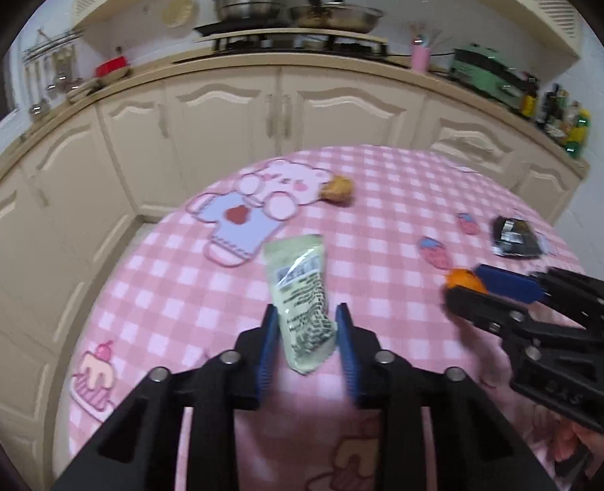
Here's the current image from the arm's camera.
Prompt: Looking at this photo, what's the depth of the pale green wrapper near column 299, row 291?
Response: 12.8 cm

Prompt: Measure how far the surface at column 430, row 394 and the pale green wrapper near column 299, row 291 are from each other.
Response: 8.4 cm

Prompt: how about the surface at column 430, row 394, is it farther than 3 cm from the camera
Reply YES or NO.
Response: YES

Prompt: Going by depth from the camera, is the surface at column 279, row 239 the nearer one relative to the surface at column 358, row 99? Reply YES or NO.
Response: YES

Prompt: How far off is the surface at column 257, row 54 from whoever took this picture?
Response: 48.7 cm

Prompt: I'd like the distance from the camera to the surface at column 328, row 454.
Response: 7.9 cm

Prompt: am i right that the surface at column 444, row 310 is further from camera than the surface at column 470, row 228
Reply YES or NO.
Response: NO

